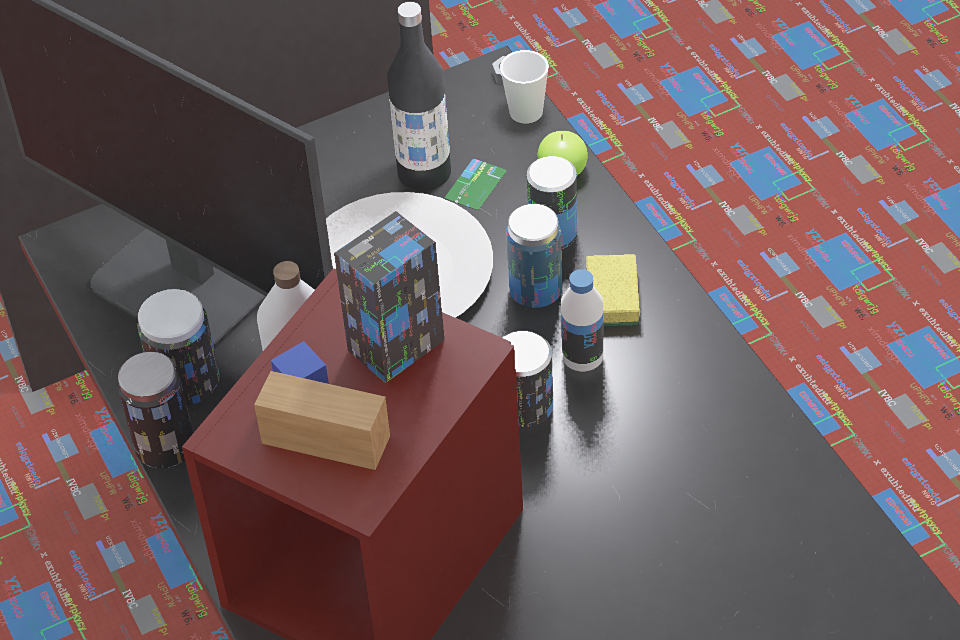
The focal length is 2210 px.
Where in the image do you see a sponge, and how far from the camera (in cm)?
(616, 287), 291.5 cm

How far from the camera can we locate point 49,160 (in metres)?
3.002

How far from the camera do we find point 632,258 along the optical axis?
2.948m

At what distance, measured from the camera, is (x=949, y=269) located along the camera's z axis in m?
3.830

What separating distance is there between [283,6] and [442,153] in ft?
1.700

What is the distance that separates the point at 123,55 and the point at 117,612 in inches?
43.07

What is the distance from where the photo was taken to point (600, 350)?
2850mm

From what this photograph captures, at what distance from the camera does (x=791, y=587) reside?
263.1 centimetres

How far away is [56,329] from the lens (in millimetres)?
3670

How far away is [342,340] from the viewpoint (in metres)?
2.502

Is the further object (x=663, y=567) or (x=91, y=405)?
(x=91, y=405)

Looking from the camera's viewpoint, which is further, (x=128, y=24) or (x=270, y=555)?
(x=128, y=24)

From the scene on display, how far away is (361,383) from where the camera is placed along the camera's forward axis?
246.0cm

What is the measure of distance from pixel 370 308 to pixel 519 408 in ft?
1.478

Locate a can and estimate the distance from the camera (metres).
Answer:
(555,192), 2.914 metres

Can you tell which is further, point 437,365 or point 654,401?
point 654,401

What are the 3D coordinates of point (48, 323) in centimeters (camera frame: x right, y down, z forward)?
(-71.4, 0.6, 365.1)

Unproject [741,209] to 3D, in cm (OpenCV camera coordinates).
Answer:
(46.8, -19.8, 394.6)

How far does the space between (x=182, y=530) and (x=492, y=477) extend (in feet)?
1.362
